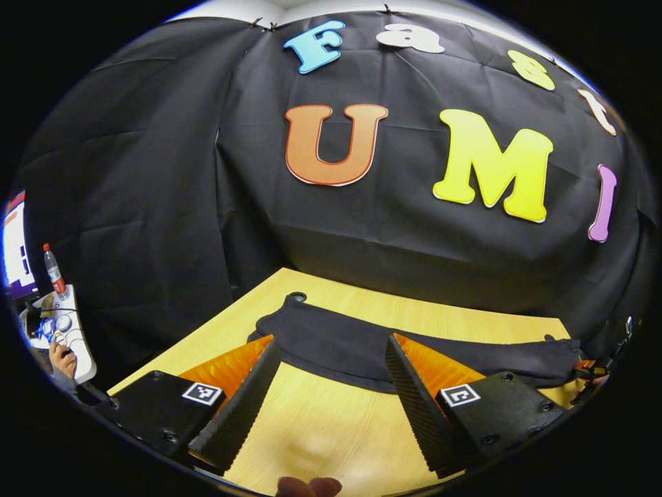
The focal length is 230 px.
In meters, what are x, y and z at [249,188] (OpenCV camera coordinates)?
(-0.288, -0.240, 0.722)

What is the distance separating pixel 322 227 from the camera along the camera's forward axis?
70.1 cm

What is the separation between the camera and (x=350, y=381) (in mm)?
357

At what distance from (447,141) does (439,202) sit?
0.218 meters

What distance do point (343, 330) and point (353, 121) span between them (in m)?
0.680

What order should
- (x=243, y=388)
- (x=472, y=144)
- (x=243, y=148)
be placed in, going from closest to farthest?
1. (x=243, y=388)
2. (x=472, y=144)
3. (x=243, y=148)

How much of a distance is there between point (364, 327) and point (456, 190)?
0.507 meters

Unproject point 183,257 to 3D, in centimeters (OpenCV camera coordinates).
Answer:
(-57.5, 3.5, 72.0)

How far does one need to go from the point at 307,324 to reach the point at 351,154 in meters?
0.560

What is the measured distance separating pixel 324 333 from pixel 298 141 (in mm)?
651

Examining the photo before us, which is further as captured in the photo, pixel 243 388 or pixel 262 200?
pixel 262 200

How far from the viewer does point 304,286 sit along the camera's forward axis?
0.727 meters

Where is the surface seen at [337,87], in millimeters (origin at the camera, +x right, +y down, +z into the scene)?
(13, -611, 552)

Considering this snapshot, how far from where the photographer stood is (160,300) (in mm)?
665

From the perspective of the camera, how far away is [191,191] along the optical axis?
68.3cm

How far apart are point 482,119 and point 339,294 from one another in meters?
0.802

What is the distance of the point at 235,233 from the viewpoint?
837 mm

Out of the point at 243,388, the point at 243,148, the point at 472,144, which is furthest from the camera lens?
the point at 243,148

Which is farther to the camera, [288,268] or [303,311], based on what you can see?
[288,268]

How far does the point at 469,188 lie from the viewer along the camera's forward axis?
531 millimetres

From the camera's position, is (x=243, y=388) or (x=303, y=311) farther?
(x=303, y=311)

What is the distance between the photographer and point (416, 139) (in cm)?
54.6

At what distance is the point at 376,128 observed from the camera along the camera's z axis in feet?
1.857
